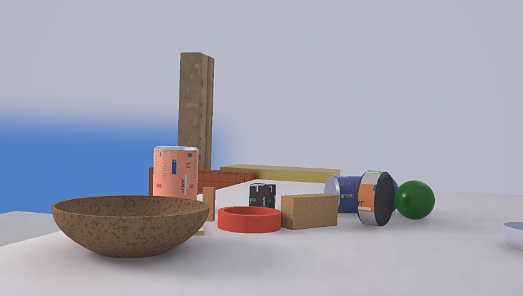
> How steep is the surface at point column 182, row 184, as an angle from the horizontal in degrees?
90 degrees
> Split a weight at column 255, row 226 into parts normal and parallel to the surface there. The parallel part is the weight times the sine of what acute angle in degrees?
90 degrees
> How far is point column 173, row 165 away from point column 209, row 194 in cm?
9.0 centimetres
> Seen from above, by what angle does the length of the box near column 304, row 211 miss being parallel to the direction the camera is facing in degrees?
54 degrees
